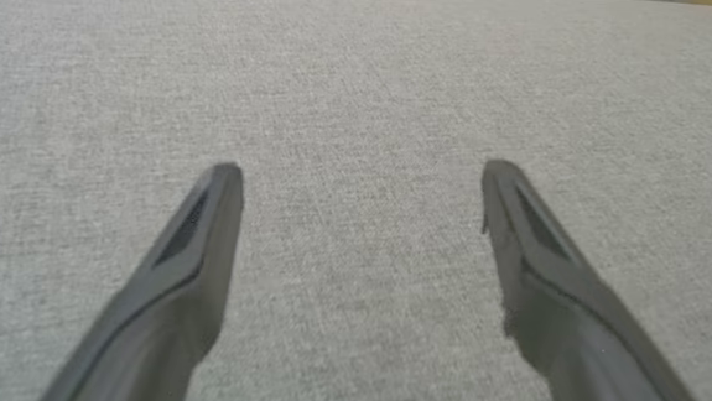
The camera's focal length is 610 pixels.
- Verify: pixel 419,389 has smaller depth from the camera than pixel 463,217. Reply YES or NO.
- YES
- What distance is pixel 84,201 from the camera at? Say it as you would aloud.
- Sixteen centimetres
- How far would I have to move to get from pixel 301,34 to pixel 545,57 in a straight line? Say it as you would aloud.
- Eleven centimetres
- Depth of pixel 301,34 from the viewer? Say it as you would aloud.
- Twenty-five centimetres
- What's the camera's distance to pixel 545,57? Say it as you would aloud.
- Twenty-seven centimetres
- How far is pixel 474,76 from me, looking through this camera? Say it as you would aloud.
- Twenty-four centimetres
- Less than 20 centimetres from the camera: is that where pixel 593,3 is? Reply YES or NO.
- NO
